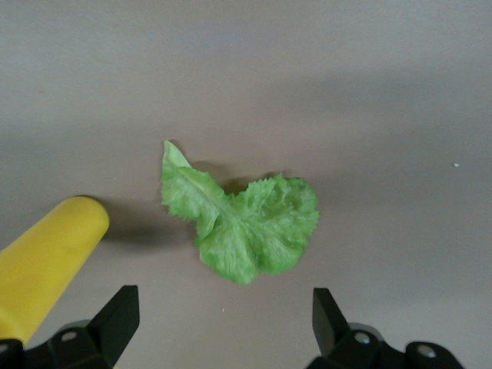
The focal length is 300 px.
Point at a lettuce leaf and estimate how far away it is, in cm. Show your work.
Position in the image: (254, 232)
Endpoints: (162, 200), (306, 241)
Apparent size = √((306 − 162)² + (241 − 200)²) = 150 px
True size ≈ 14.6 cm
Distance from the camera = focal length × true size / apparent size = 300 × 14.6 / 150 = 29.2 cm
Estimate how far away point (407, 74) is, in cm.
25.1
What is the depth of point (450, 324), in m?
0.371
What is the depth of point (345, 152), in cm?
27.4
